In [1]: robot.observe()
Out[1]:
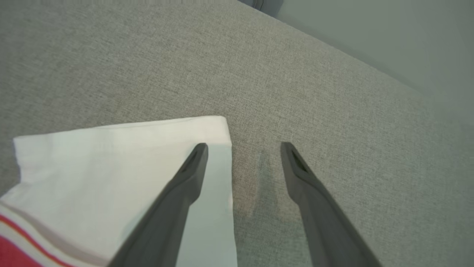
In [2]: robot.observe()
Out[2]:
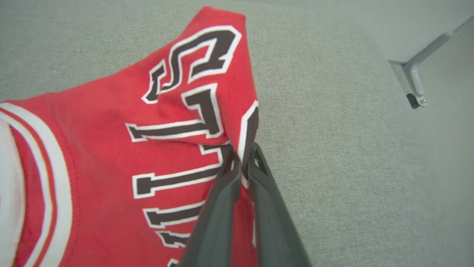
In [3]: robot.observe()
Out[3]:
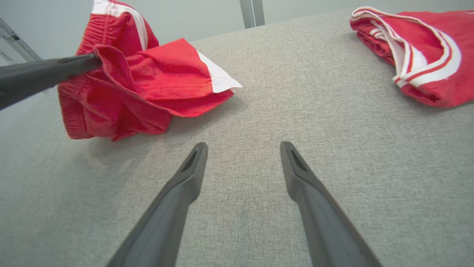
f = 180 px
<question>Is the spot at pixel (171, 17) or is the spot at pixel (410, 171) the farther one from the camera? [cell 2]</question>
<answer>The spot at pixel (171, 17)</answer>
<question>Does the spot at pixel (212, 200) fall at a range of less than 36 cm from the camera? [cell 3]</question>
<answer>Yes</answer>
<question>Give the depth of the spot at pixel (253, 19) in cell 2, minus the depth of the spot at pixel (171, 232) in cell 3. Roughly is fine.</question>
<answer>21 cm</answer>
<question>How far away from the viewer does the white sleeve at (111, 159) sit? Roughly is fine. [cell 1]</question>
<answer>12 cm</answer>
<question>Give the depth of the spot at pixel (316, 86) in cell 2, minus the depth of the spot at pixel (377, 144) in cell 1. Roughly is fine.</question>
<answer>5 cm</answer>
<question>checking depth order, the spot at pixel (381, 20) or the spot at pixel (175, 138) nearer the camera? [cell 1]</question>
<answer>The spot at pixel (175, 138)</answer>
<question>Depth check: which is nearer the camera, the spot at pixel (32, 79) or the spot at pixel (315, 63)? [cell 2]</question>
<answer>The spot at pixel (32, 79)</answer>
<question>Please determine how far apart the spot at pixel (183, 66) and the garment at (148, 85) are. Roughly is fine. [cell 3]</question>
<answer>4 cm</answer>
